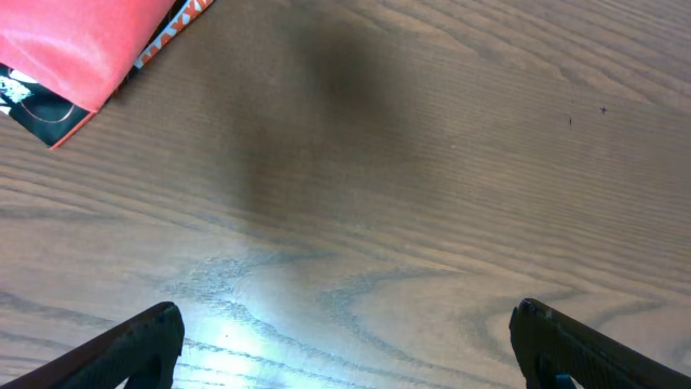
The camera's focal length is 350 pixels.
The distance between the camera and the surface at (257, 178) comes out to 25.4 centimetres.
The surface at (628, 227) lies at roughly 30.8 centimetres from the camera.
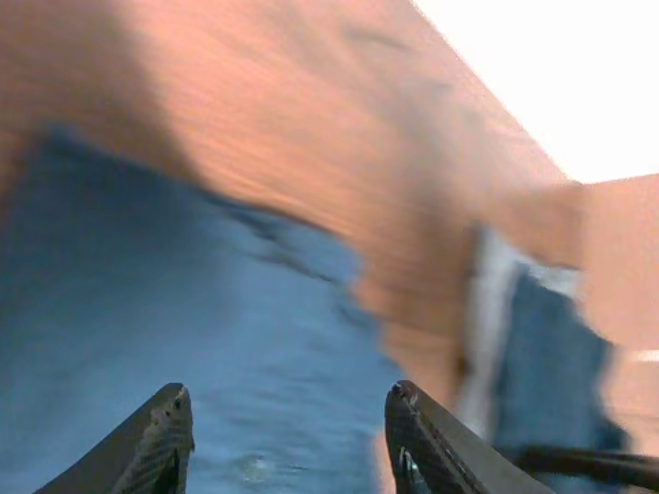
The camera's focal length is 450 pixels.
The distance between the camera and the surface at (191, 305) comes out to 23.9 centimetres.
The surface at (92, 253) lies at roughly 20.1 centimetres from the camera.
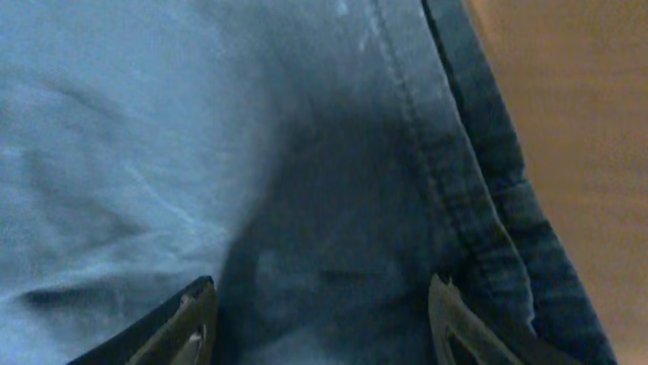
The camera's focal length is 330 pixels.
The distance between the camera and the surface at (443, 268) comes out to 9.3 centimetres.
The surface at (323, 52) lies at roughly 9.7 centimetres from the camera.
